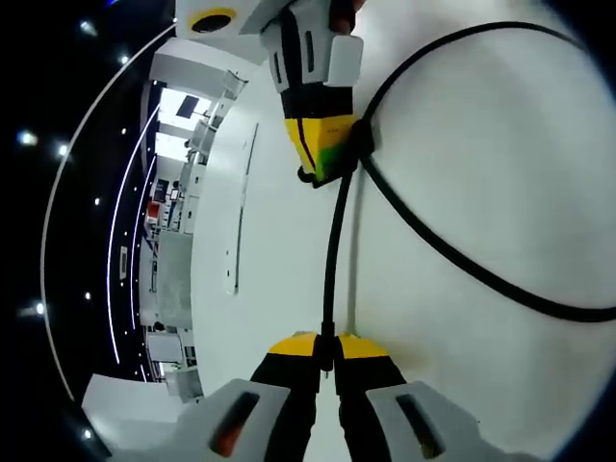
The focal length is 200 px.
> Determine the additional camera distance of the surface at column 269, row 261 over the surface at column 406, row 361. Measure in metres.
approximately 0.118 m
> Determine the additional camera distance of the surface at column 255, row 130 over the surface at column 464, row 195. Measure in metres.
approximately 0.238 m
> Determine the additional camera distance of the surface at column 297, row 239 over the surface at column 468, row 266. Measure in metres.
approximately 0.100 m
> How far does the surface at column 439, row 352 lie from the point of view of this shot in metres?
approximately 0.078 m
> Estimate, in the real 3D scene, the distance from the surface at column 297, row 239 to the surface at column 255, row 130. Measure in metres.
approximately 0.265 m
